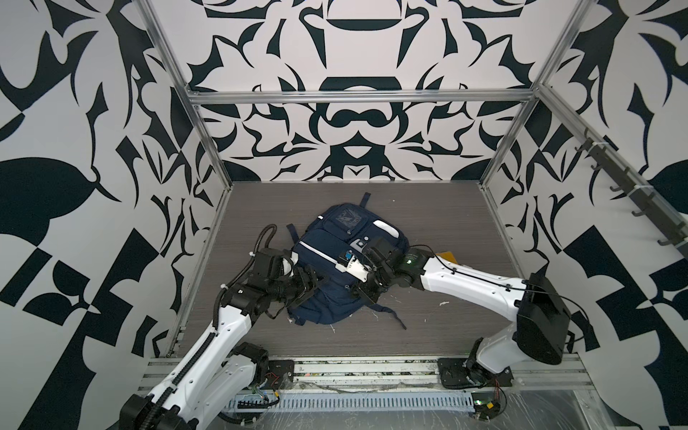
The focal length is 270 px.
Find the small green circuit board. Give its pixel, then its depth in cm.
(487, 405), 71.4 cm
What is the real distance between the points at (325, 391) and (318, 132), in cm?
88.3
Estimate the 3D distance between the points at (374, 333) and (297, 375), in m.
0.251
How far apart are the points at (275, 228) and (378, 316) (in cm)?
44.3
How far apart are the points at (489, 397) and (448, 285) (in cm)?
44.6
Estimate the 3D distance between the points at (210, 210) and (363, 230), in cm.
66.9
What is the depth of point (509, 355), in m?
0.552
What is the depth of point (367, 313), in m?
0.869
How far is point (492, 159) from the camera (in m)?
1.199
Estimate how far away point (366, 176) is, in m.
1.268
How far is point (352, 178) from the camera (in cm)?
127.8
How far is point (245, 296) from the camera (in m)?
0.561
